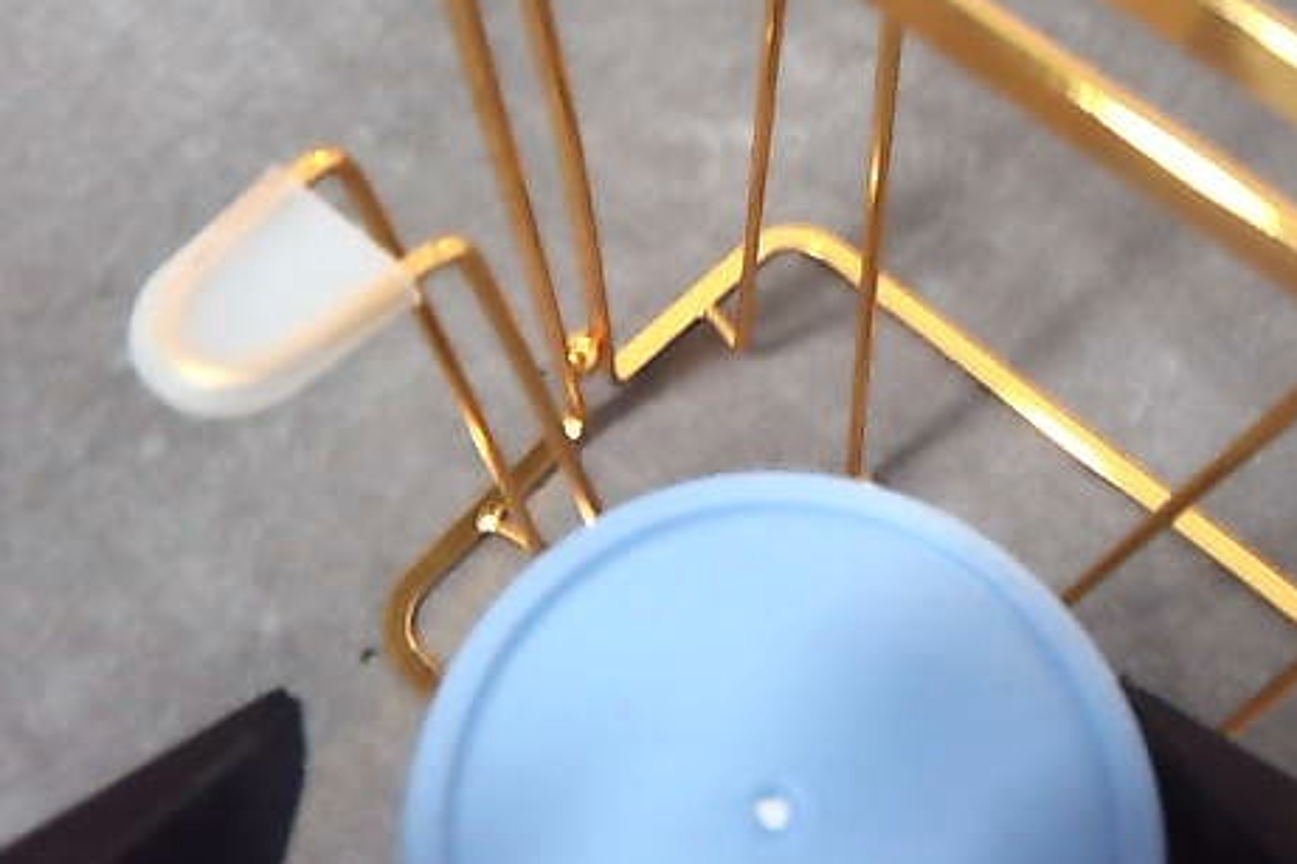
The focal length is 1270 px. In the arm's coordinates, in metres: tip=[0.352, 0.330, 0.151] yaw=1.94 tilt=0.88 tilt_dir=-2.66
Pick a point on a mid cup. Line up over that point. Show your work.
Mid cup: at (783, 795)
Spot straight below the gripper: (707, 728)
Error right in the image ~ 0.008 m
Error up in the image ~ -0.012 m
Image right, in the arm's axes = (cos(yaw), sin(yaw)) = (cos(1.94), sin(1.94)) = (-0.361, 0.933)
Image up, in the arm's axes = (-sin(yaw), cos(yaw)) = (-0.933, -0.361)
Move = error right * image right + error up * image up = 0.008 * (-0.361, 0.933) + (-0.012) * (-0.933, -0.361) = (0.008, 0.012) m
Target = tip + move = (0.352, 0.330) + (0.008, 0.012) = (0.360, 0.342) m
Distance to move = sqrt(0.008**2 + 0.012**2) = 0.014 m
Lined up already (within 0.02 m)? 0.014 < 0.02, so yes
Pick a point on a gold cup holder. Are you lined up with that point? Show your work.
Gold cup holder: at (1109, 105)
Spot straight below the gripper: (707, 728)
Error right in the image ~ 0.033 m
Error up in the image ~ 0.028 m
Image right, in the arm's axes = (cos(yaw), sin(yaw)) = (cos(1.94), sin(1.94)) = (-0.361, 0.933)
Image up, in the arm's axes = (-sin(yaw), cos(yaw)) = (-0.933, -0.361)
Move = error right * image right + error up * image up = 0.033 * (-0.361, 0.933) + 0.028 * (-0.933, -0.361) = (-0.038, 0.021) m
Target = tip + move = (0.352, 0.330) + (-0.038, 0.021) = (0.314, 0.351) m
Distance to move = sqrt((-0.038)**2 + 0.021**2) = 0.043 m
Lined up (within 0.02 m)? 0.043 >= 0.02, so no
